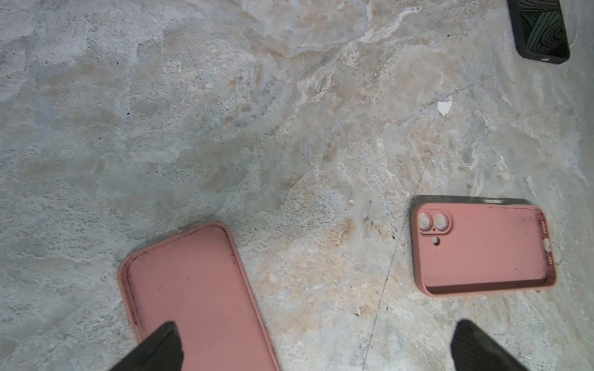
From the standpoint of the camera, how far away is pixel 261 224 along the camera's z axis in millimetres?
224

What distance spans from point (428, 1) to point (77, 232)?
0.386 meters

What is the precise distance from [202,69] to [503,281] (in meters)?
0.325

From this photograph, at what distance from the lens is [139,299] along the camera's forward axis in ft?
0.652

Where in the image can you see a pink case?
[202,306]

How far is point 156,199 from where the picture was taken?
8.42 inches

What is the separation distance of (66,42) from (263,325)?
0.247 m

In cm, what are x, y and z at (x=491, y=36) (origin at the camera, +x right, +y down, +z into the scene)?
(23.2, -16.5, 31.2)

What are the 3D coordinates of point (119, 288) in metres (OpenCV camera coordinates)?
(-0.113, 0.061, 0.192)

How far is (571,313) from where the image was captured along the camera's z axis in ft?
0.864

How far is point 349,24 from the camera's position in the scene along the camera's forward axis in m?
0.275

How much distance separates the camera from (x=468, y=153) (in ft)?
0.900

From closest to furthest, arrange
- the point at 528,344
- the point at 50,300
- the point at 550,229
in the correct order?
the point at 50,300, the point at 528,344, the point at 550,229

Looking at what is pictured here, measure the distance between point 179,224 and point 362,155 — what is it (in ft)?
0.520

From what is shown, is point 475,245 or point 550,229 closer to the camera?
point 475,245

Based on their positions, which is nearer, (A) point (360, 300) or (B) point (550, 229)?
(A) point (360, 300)

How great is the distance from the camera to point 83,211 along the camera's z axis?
20.4 centimetres

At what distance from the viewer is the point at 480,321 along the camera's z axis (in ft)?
0.801
